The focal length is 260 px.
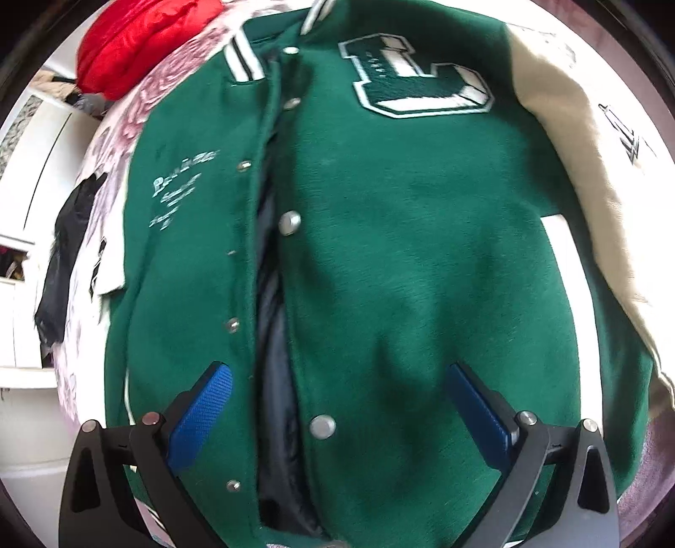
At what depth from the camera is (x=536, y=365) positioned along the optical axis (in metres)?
0.112

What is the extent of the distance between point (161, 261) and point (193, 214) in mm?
49

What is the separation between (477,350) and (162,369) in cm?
21.6

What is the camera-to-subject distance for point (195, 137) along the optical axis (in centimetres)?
21.2

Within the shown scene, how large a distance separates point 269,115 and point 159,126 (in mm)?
164

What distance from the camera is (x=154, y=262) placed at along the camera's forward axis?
0.185m

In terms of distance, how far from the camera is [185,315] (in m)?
0.168

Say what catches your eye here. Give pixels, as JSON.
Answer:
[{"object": "green varsity jacket", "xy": [400, 210]}, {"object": "red padded garment", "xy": [139, 42]}]

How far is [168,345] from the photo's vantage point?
16.4 centimetres

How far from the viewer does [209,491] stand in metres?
0.136

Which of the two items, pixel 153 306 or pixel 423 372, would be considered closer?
pixel 423 372

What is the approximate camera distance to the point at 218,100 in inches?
8.48

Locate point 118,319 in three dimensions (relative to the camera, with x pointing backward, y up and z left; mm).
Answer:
(-181, -31, 214)

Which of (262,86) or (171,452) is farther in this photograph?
(262,86)

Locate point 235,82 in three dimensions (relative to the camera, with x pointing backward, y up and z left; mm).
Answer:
(-219, 247, 125)

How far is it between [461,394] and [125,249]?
293 millimetres

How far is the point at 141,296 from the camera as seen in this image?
0.178 meters

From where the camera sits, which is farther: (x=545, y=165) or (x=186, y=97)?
(x=186, y=97)
